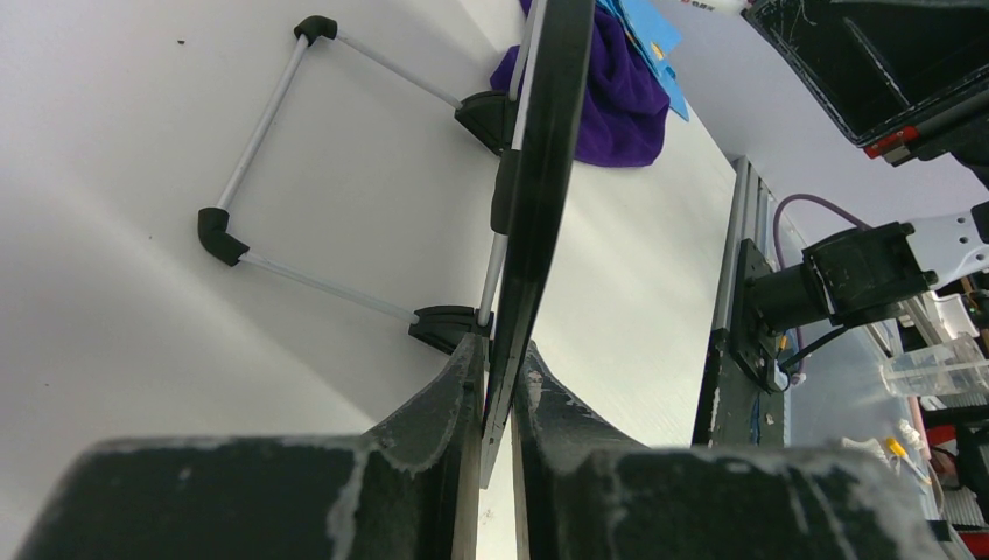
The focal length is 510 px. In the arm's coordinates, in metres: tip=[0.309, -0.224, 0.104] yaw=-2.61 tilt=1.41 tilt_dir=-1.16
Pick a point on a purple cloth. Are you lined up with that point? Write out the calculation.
Purple cloth: pixel (626, 99)
Spot straight below the gripper: (354, 411)
Gap right in the picture ~ 0.206 m
Gap up in the picture ~ 0.306 m
Picture right, in the arm's axes = (cos(yaw), sin(yaw)) = (cos(-2.61), sin(-2.61)) = (-0.862, -0.507)
Picture up, in the arm's axes = (-sin(yaw), cos(yaw)) = (0.507, -0.862)
Move = gap right * picture right + gap up * picture up = 0.206 * (-0.862, -0.507) + 0.306 * (0.507, -0.862) = (-0.022, -0.368) m
New position = tip + move = (0.309, -0.224) + (-0.022, -0.368) = (0.287, -0.592) m
Length of the move = sqrt((-0.022)**2 + (-0.368)**2) = 0.369 m
Lined up (within 0.02 m)? 0.369 >= 0.02, so no
